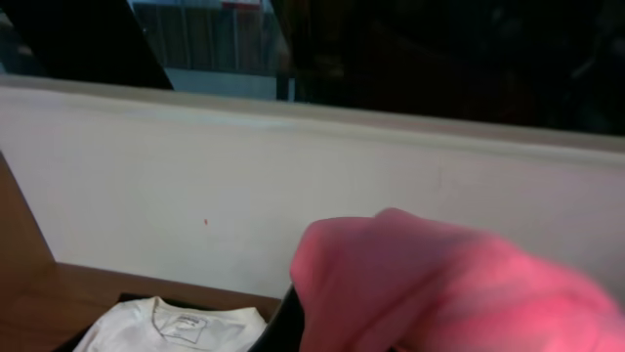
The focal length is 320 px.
Is point x=127, y=207 more in the foreground than point x=169, y=137? Answer yes or no. no
Checking: how far is point x=146, y=248 from my camera right now, in metres? Leave out the unit. 0.605
Of point x=183, y=82 and point x=122, y=210, which lies nearer to the camera? point x=183, y=82
I want to know how far point x=146, y=248 is from point x=163, y=155. [metres] Leave out the unit. 0.219
depth of point x=252, y=196
[metres] Leave out the unit. 0.509
Looking at this photo, what's the depth of point x=163, y=155, in metres? Leave out the unit. 0.497
